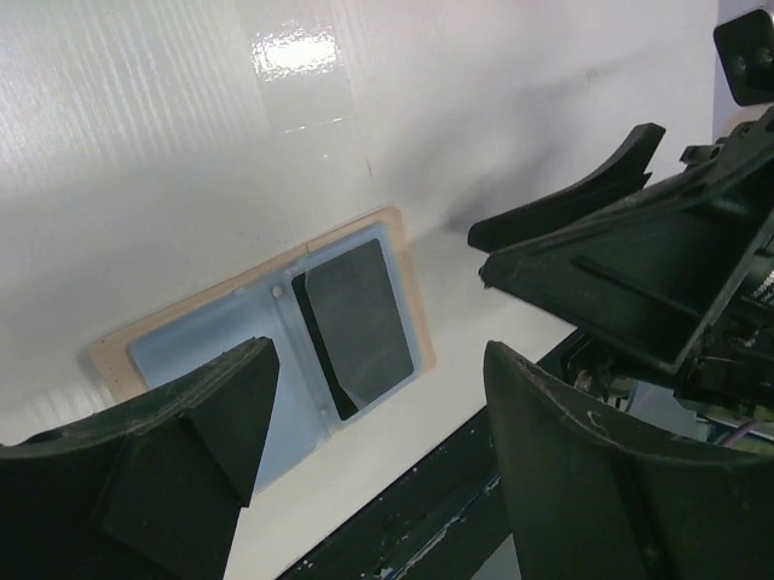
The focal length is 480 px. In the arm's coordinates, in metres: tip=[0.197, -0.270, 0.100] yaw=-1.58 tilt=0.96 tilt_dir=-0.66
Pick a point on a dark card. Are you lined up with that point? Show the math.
Dark card: at (353, 320)
Spot straight below the gripper: (256, 303)
Error right in the image ~ 0.053 m
Error up in the image ~ -0.016 m
Image right, in the arm's axes = (cos(yaw), sin(yaw)) = (cos(-1.58), sin(-1.58)) = (-0.009, -1.000)
Image up, in the arm's axes = (-sin(yaw), cos(yaw)) = (1.000, -0.009)
Move = error right * image right + error up * image up = 0.053 * (-0.009, -1.000) + (-0.016) * (1.000, -0.009) = (-0.016, -0.053) m
Goal = tip + move = (0.197, -0.270) + (-0.016, -0.053) = (0.181, -0.323) m
Length of the move = sqrt((-0.016)**2 + (-0.053)**2) = 0.055 m
Lined up (within 0.02 m)? 0.055 >= 0.02, so no
